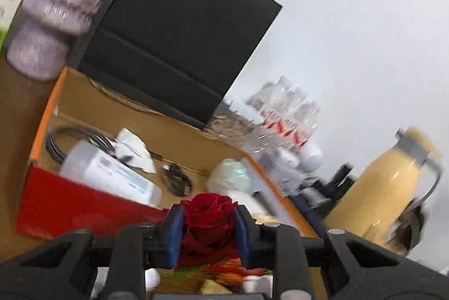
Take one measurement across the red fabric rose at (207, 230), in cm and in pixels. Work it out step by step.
Real size: about 3.7 cm
Edge pixels: (206, 192), (208, 265)
Size in pixels = sqrt((208 - 206)^2 + (265 - 192)^2) = 73 px
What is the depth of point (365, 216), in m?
0.564
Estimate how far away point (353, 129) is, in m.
0.835
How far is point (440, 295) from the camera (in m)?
0.047
